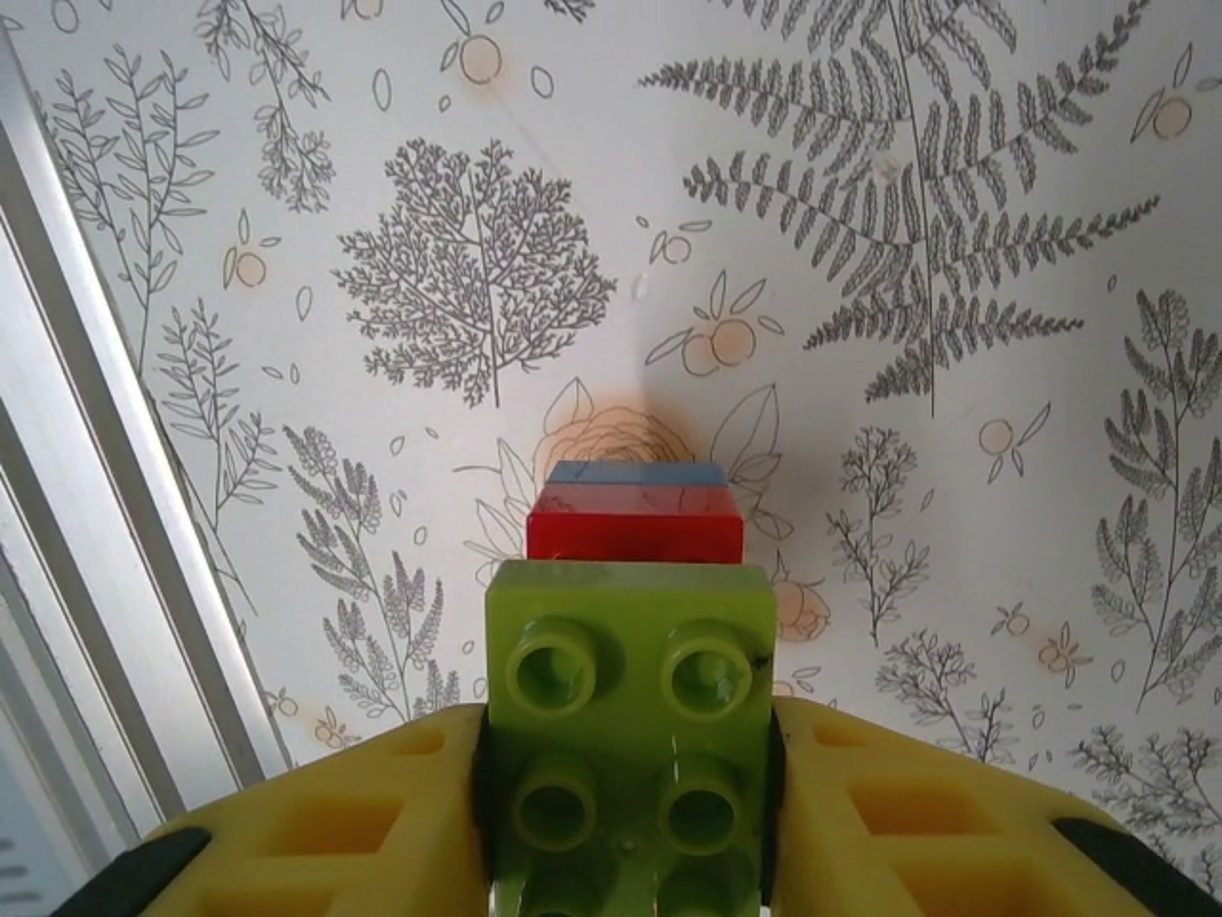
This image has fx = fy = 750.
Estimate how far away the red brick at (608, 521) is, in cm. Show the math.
Actual size ≈ 3.1 cm
Endpoints: (527, 520), (743, 525)
Size in pixels = √((743 - 527)² + (525 - 520)²) = 216 px
Depth = focal length · actual size / size in pixels = 750 · 3.1 / 216 = 10.8 cm
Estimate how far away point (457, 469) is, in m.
0.19
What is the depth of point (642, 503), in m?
0.11
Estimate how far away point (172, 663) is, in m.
0.21
